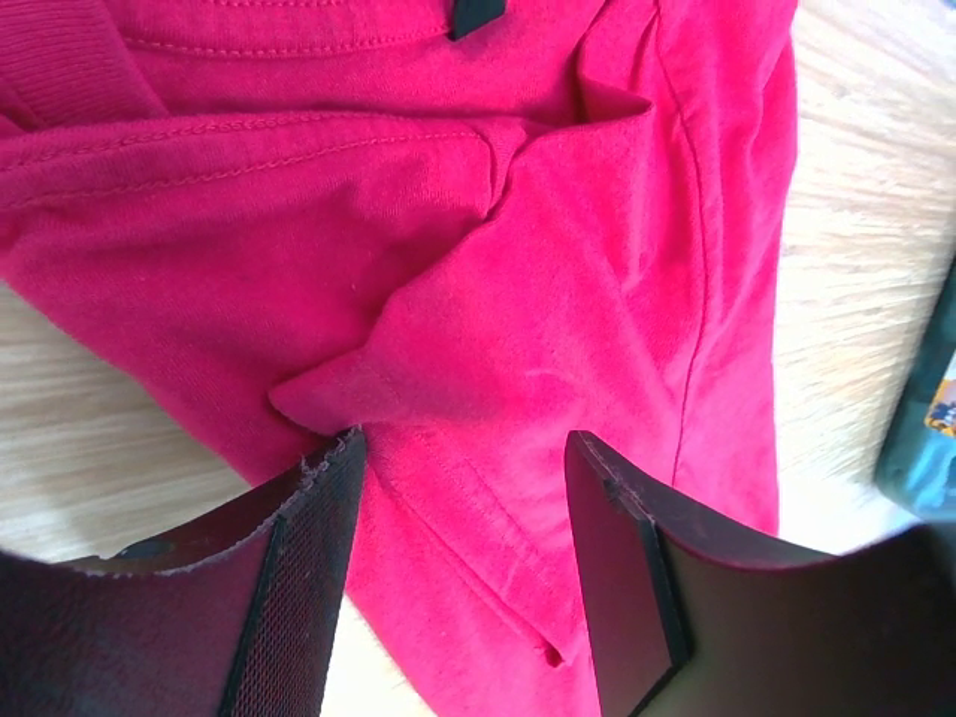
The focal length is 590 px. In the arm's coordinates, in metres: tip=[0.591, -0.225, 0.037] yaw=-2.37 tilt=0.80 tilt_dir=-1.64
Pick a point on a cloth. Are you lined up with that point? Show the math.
Cloth: pixel (314, 215)
Spot straight below the gripper: (449, 423)
Gap right in the picture ≈ -0.029 m
Gap up in the picture ≈ 0.055 m
Picture right, in the arm's axes = (cos(yaw), sin(yaw)) = (cos(-2.37), sin(-2.37)) = (-0.717, -0.697)
Picture up, in the arm's axes = (-sin(yaw), cos(yaw)) = (0.697, -0.717)
Move = gap right × picture right + gap up × picture up = -0.029 × (-0.717, -0.697) + 0.055 × (0.697, -0.717) = (0.059, -0.019) m
New position = tip + move = (0.591, -0.225) + (0.059, -0.019) = (0.650, -0.244) m
Length of the move = √(0.059² + (-0.019)²) = 0.062 m
Lined up (within 0.02 m)? 0.062 ≥ 0.02, so no
